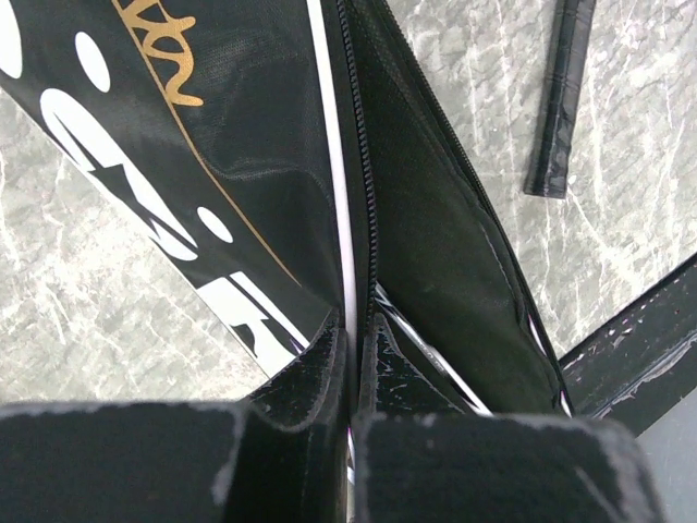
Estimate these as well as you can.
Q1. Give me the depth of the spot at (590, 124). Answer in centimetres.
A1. around 37 centimetres

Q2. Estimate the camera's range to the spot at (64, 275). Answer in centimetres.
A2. around 31 centimetres

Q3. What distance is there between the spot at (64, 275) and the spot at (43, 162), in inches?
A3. around 3 inches

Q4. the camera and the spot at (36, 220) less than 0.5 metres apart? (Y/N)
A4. Y

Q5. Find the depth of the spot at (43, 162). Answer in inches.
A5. around 12 inches

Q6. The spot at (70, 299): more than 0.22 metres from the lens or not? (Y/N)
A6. Y

